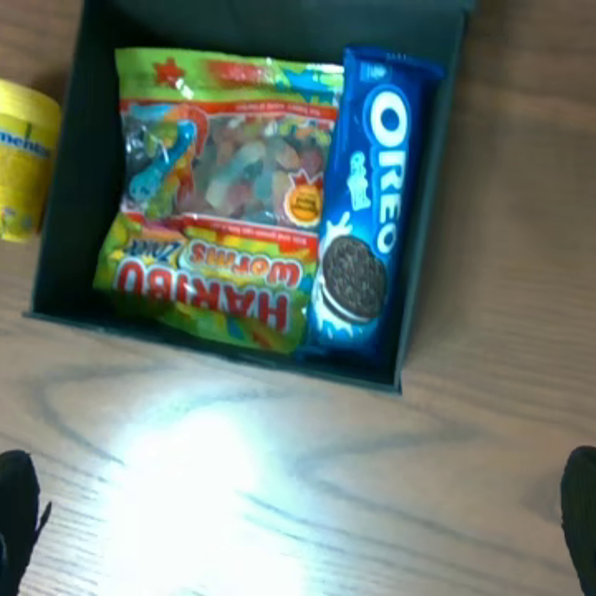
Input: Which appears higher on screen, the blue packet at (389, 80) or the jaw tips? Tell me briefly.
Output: The blue packet at (389, 80) is higher in the photo.
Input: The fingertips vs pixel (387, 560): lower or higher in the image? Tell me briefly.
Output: In the image, the fingertips appear higher than pixel (387, 560).
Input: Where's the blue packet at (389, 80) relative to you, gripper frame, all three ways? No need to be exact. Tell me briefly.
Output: 2 in right, 2 in up and 9 in forward.
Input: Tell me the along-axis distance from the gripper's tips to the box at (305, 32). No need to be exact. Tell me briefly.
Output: 10 in in the pointing direction.
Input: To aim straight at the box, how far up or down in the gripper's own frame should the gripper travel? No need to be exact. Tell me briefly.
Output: 3 in up.
